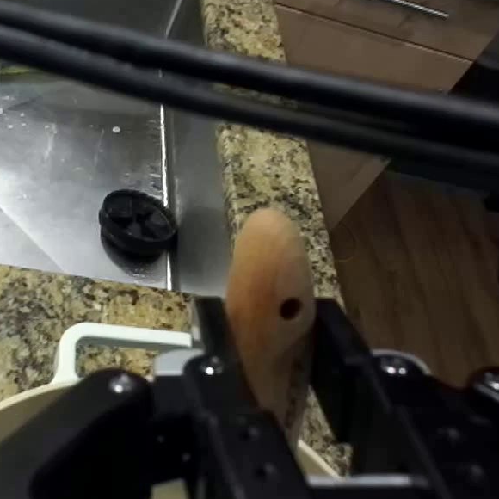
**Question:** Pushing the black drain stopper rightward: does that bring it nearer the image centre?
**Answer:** yes

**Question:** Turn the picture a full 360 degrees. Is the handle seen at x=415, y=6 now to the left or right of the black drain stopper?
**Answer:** right

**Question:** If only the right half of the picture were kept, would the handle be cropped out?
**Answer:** no

